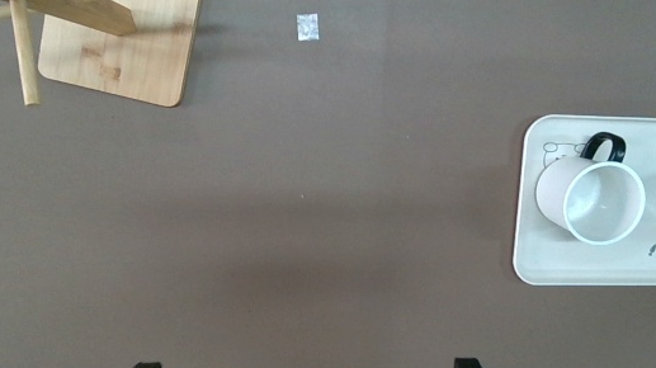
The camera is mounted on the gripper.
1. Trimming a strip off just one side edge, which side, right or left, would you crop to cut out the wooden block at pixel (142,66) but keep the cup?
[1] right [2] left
2
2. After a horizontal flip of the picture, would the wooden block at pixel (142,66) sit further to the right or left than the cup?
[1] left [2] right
2
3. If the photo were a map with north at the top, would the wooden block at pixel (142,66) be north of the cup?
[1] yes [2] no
1
